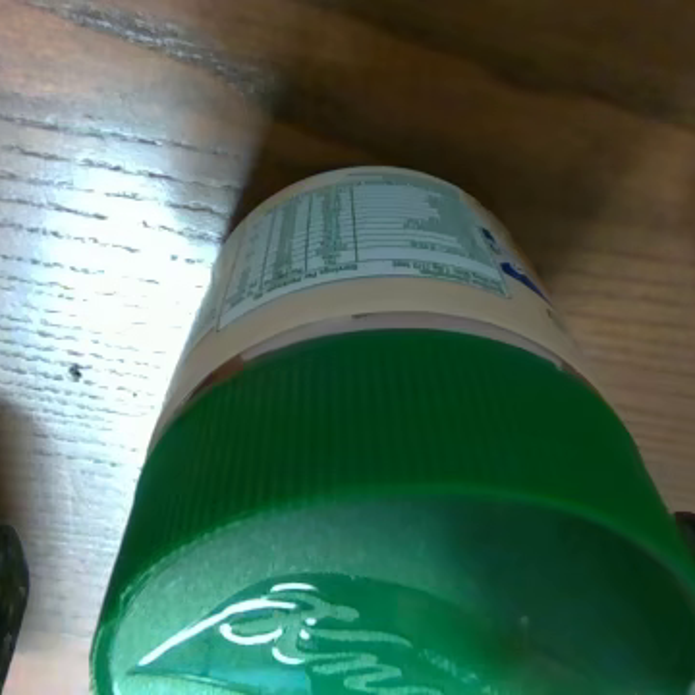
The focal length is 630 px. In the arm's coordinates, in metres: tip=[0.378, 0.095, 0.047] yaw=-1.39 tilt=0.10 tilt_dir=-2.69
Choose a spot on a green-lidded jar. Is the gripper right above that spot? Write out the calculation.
Green-lidded jar: at (371, 479)
Going straight down, the gripper lands at: (324, 367)
Error right in the image ≈ 0.003 m
Error up in the image ≈ 0.040 m, after correcting for the viewing angle (in raw pixels, the point is below the landing spot)
Image right, in the arm's axes = (cos(yaw), sin(yaw)) = (cos(-1.39), sin(-1.39)) = (0.180, -0.984)
Image up, in the arm's axes = (-sin(yaw), cos(yaw)) = (0.984, 0.180)
Move = error right × image right + error up × image up = 0.003 × (0.180, -0.984) + 0.040 × (0.984, 0.180) = (0.040, 0.004) m
New position = tip + move = (0.378, 0.095) + (0.040, 0.004) = (0.418, 0.099) m
Distance to move = √(0.040² + 0.004²) = 0.040 m
Lined up (within 0.02 m)? 0.040 ≥ 0.02, so no
